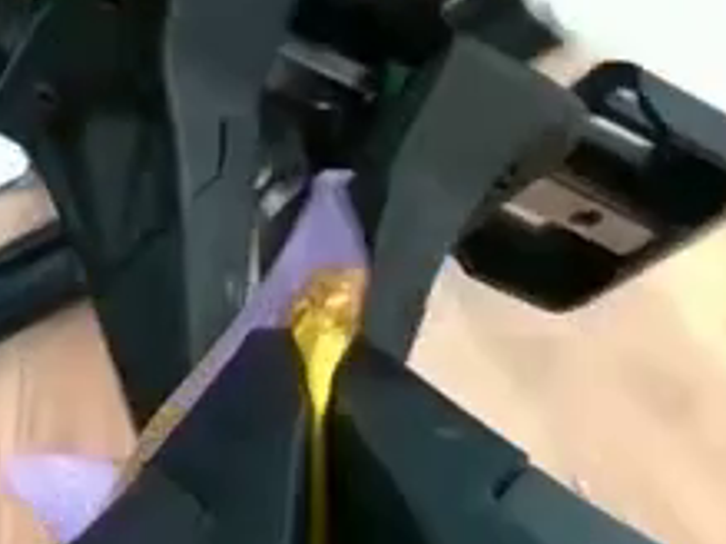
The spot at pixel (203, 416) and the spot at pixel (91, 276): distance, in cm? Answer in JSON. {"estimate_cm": 7.8}
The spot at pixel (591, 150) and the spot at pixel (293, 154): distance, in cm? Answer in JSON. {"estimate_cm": 5.5}
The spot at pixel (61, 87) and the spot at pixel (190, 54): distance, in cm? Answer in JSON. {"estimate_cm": 3.0}
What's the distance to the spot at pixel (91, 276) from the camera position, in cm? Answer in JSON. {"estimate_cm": 15.5}
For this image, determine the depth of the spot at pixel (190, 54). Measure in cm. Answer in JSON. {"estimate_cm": 14.8}
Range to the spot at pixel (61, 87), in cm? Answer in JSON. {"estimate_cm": 16.6}
